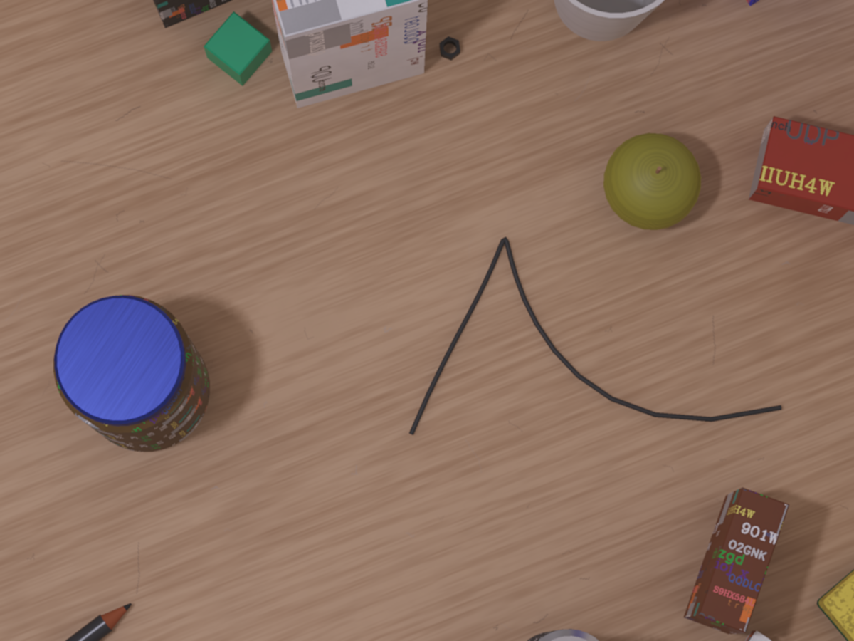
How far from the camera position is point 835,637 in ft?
4.60

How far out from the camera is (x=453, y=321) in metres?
1.43

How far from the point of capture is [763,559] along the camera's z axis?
133.8cm

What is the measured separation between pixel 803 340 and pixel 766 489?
0.327ft

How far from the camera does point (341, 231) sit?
1436 mm

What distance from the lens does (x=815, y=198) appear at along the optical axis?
1.40m

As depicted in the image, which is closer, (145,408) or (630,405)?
(145,408)

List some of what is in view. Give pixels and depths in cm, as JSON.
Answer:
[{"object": "jar", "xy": [132, 373], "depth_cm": 127.1}, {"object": "nut", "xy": [452, 42], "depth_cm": 145.1}]

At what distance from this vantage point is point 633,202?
139.2 cm

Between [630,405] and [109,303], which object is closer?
[109,303]

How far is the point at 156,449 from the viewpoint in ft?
4.60

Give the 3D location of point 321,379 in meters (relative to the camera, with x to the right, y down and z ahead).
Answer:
(-0.068, 0.038, 1.421)

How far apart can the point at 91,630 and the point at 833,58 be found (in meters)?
0.61

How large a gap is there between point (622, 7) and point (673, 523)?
0.34 m

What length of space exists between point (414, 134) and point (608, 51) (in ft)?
0.46

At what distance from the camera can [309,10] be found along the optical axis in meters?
1.28

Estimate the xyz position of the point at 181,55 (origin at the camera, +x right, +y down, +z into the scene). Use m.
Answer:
(-0.161, -0.174, 1.452)

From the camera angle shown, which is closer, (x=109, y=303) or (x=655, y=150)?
(x=109, y=303)
